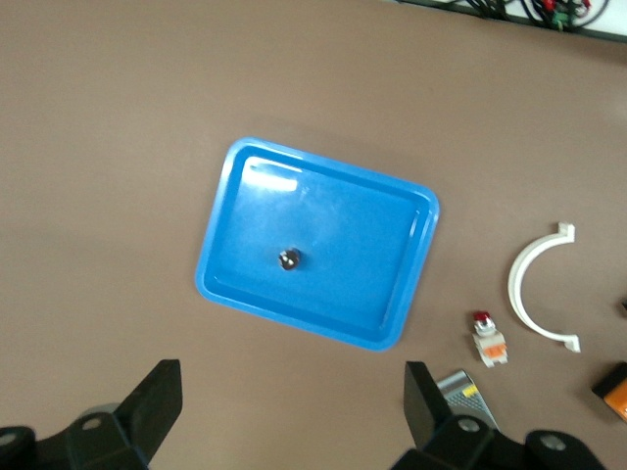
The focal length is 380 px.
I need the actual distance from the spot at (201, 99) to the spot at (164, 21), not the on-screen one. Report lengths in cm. 13.7 centimetres
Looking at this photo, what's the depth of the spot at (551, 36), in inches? 22.4 inches
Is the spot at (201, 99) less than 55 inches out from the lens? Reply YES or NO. YES
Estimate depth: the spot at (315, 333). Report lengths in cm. 59.4 centimetres
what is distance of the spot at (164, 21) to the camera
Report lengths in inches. 23.6 inches
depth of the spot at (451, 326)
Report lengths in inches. 24.1 inches
